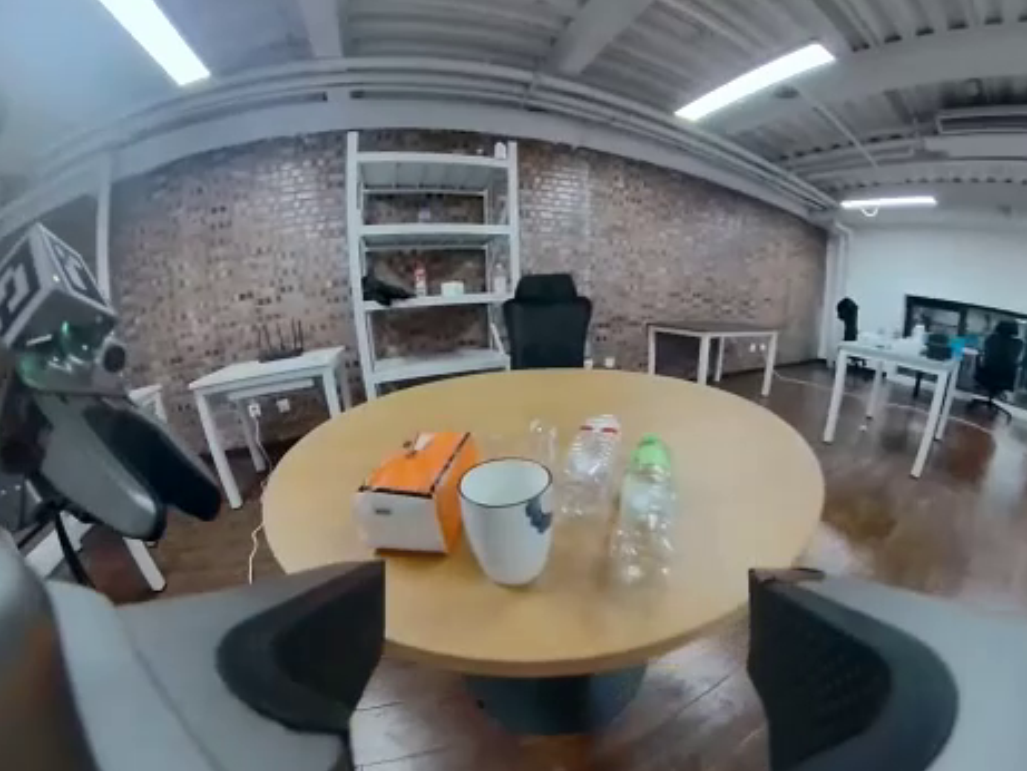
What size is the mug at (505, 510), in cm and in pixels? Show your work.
Physical size ≈ 11.2 cm
Opposite edges: (505, 457), (505, 584)
Size in the image = 584 - 457 = 127 px
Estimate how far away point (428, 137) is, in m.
2.064
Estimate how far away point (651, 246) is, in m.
3.139
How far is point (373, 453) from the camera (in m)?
0.530
